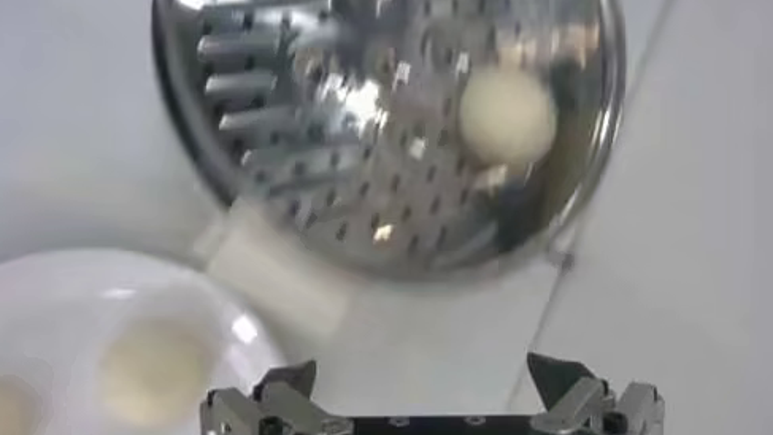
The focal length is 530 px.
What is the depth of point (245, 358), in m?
0.444
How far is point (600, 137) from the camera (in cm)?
34.2
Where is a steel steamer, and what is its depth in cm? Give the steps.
Location: (200, 91)
Edges: (172, 115), (621, 115)
Size in the image = 621 - 172 = 449 px
Actual size: about 27.6 cm
Distance from the camera = focal length * actual size / size in the image = 530 * 27.6 / 449 = 32.6 cm
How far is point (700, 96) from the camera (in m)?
0.637
